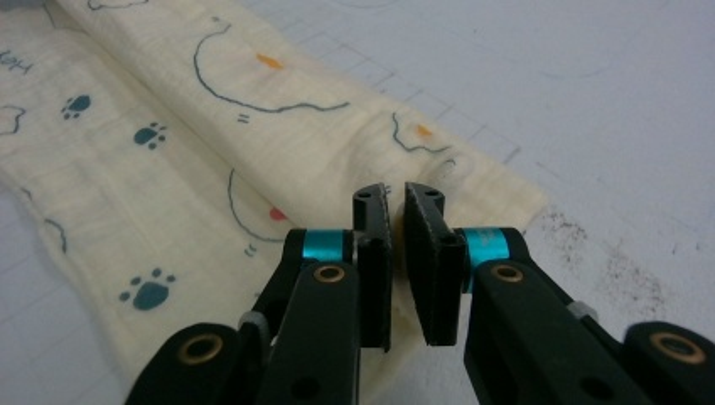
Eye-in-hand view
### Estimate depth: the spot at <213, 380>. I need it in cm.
4.8 cm.

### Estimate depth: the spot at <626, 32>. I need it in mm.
232 mm.

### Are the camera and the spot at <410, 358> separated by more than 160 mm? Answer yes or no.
No.

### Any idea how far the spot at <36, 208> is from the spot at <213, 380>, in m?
0.146 m.

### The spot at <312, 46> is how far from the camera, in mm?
215 mm.

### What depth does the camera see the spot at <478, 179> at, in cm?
14.2 cm.

